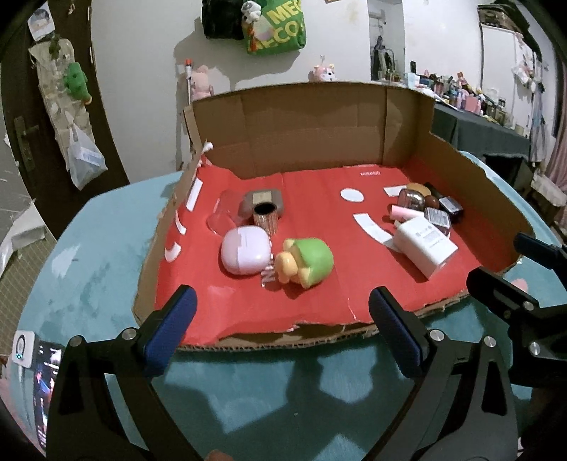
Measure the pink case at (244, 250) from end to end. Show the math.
True size ~ 4.6 cm
Endpoints: (220, 250), (270, 250)
Size in pixels = 270 - 220 = 50 px
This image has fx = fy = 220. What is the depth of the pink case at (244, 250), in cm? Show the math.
Distance = focal length * true size / size in pixels = 220 * 4.6 / 50 = 20.2 cm
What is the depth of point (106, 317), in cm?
16.3
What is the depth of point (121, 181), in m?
1.16
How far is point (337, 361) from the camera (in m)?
0.13
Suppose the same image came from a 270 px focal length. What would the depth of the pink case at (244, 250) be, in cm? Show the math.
Distance = focal length * true size / size in pixels = 270 * 4.6 / 50 = 24.8 cm
